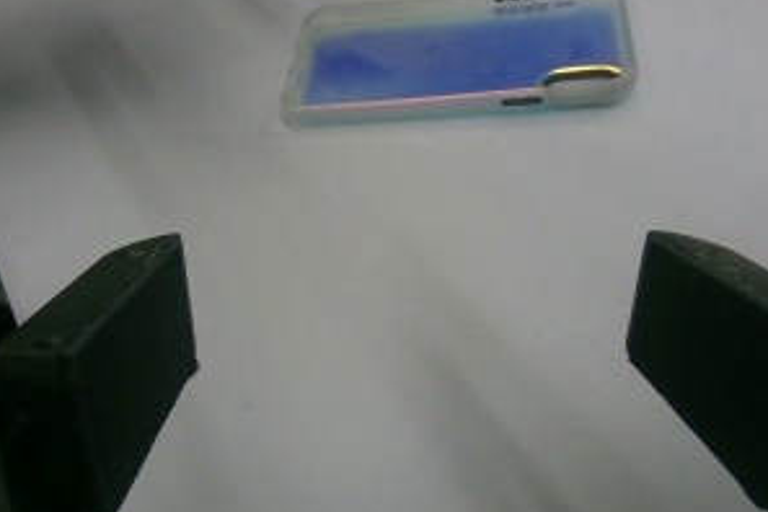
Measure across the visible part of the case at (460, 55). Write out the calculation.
Real size ≈ 15.2 cm
Edges: (289, 72), (631, 39)
Size in the image = √((631 - 289)² + (72 - 39)²) = 344 px
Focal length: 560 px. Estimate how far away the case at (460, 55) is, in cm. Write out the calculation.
Depth = focal length × real size / size in the image = 560 × 15.2 / 344 = 24.7 cm
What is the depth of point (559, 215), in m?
0.195
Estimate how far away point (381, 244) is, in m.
0.204
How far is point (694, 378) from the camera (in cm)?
8.5
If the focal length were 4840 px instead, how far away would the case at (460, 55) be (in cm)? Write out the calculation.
Depth = focal length × real size / size in the image = 4840 × 15.2 / 344 = 213.9 cm
